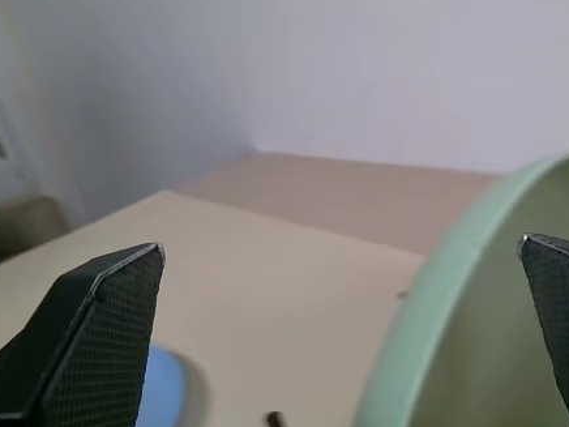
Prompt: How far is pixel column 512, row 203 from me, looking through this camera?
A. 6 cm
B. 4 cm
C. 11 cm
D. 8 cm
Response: C

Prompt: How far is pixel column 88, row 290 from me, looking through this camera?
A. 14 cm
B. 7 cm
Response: B

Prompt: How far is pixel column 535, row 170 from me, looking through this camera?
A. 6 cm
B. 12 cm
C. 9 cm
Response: B

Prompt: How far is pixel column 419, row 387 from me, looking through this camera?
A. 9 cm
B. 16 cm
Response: A

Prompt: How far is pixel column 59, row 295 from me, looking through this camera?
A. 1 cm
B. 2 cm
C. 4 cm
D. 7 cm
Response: D

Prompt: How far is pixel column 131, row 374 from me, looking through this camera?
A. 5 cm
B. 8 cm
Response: B

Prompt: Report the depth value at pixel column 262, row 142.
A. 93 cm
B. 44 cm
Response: A

